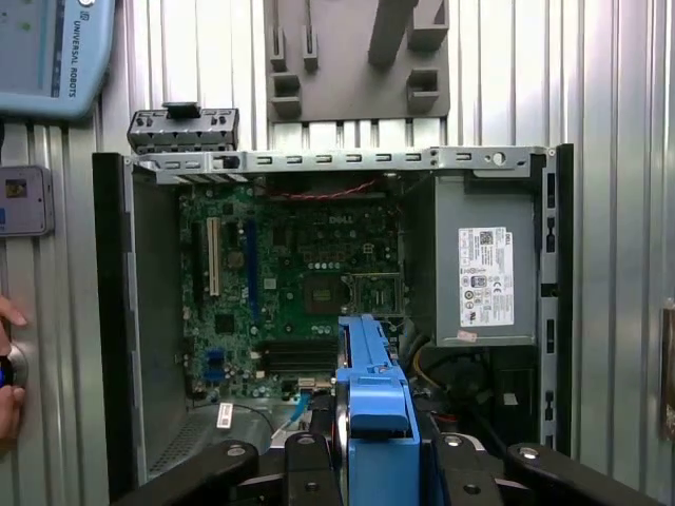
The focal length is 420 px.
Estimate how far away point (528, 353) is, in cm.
33.5
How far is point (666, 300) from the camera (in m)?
0.488
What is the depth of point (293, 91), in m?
0.451
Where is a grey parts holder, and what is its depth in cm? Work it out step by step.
Pixel: (345, 58)
Opposite edges: (267, 61), (447, 61)
Size in pixels = 447 - 267 = 180 px
Actual size ~ 20.2 cm
Depth = focal length * actual size / size in pixels = 420 * 20.2 / 180 = 47.1 cm
